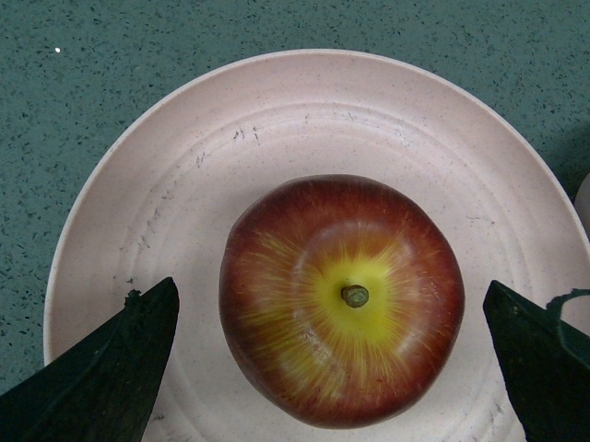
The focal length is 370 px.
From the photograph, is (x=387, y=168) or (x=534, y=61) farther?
(x=534, y=61)

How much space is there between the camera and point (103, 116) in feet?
0.62

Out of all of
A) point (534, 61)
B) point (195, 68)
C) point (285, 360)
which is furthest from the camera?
point (534, 61)

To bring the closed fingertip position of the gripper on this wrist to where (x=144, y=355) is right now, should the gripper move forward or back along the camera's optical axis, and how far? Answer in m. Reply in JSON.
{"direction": "back", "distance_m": 0.021}

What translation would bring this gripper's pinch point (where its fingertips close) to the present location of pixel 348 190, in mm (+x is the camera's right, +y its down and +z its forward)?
(6, -29, 5)

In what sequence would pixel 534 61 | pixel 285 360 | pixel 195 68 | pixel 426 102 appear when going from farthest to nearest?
1. pixel 534 61
2. pixel 195 68
3. pixel 426 102
4. pixel 285 360

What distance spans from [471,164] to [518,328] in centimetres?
11.6

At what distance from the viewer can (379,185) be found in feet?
0.37

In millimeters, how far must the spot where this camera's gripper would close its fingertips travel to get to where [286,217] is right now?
24

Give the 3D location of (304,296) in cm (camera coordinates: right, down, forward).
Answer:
(0.3, 1.8, 9.6)

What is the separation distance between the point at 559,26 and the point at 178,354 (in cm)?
29.7

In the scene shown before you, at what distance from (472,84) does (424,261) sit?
0.16 m

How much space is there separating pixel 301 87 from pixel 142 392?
15.0 cm

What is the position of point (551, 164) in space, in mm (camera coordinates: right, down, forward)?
(146, -36, 206)

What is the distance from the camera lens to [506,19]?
9.14 inches

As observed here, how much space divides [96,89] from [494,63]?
231 mm

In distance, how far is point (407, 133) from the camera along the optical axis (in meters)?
0.19

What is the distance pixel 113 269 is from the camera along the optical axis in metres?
0.15

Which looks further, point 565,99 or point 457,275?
point 565,99

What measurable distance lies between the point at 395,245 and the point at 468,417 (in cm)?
10.6

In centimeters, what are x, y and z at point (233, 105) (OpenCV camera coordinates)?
(-2.9, -5.8, 17.6)

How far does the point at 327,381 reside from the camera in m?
0.09

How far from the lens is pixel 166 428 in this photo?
14.5cm

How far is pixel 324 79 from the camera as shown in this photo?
0.18 m

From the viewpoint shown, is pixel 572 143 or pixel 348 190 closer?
pixel 348 190

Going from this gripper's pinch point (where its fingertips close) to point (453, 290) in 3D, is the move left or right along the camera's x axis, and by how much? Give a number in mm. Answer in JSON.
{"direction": "right", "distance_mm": 35}

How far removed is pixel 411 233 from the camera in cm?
10.4
